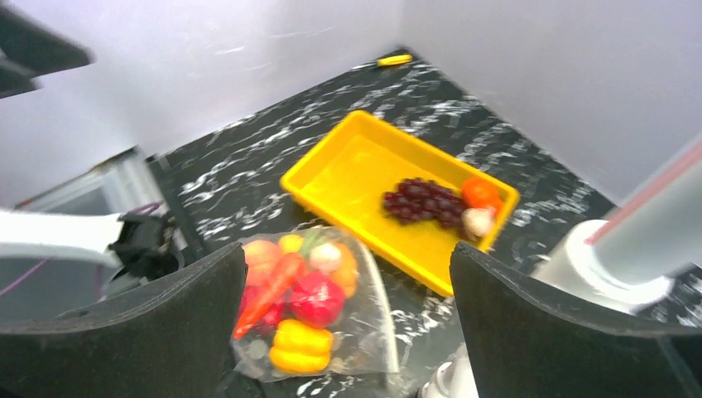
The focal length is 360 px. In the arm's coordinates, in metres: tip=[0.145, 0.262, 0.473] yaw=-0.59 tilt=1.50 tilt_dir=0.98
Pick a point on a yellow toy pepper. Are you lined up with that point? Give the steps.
Yellow toy pepper: pixel (300, 350)
Spot straight below the gripper: below the image
Error right in the image ≈ -0.069 m
Error up in the image ≈ 0.053 m
Image right, in the arm's axes = (cos(yaw), sin(yaw)) = (cos(-0.59), sin(-0.59)) = (0.831, -0.556)
Image up, in the arm's axes = (-sin(yaw), cos(yaw)) = (0.556, 0.831)
Move = error right · image right + error up · image up = -0.069 · (0.831, -0.556) + 0.053 · (0.556, 0.831) = (-0.028, 0.082) m
Target = tip + move = (0.145, 0.262) + (-0.028, 0.082) = (0.117, 0.344) m
Distance to move = √((-0.028)² + 0.082²) = 0.087 m
Lined up (within 0.02 m)? 0.087 ≥ 0.02, so no
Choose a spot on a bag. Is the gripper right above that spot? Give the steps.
Bag: pixel (315, 327)
Spot straight below the gripper: below the image
Error right in the image ≈ -0.050 m
Error up in the image ≈ 0.081 m
Image right, in the arm's axes = (cos(yaw), sin(yaw)) = (cos(-0.59), sin(-0.59)) = (0.831, -0.556)
Image up, in the arm's axes = (-sin(yaw), cos(yaw)) = (0.556, 0.831)
Move = error right · image right + error up · image up = -0.050 · (0.831, -0.556) + 0.081 · (0.556, 0.831) = (0.003, 0.095) m
Target = tip + move = (0.145, 0.262) + (0.003, 0.095) = (0.148, 0.357) m
Distance to move = √(0.003² + 0.095²) = 0.095 m
Lined up (within 0.02 m)? 0.095 ≥ 0.02, so no
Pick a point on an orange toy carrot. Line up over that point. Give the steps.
Orange toy carrot: pixel (288, 269)
Spot straight below the gripper: below the image
Error right in the image ≈ -0.091 m
Error up in the image ≈ 0.162 m
Image right, in the arm's axes = (cos(yaw), sin(yaw)) = (cos(-0.59), sin(-0.59)) = (0.831, -0.556)
Image up, in the arm's axes = (-sin(yaw), cos(yaw)) = (0.556, 0.831)
Move = error right · image right + error up · image up = -0.091 · (0.831, -0.556) + 0.162 · (0.556, 0.831) = (0.014, 0.185) m
Target = tip + move = (0.145, 0.262) + (0.014, 0.185) = (0.159, 0.447) m
Distance to move = √(0.014² + 0.185²) = 0.186 m
Already lined up (within 0.02 m)? 0.186 ≥ 0.02, so no
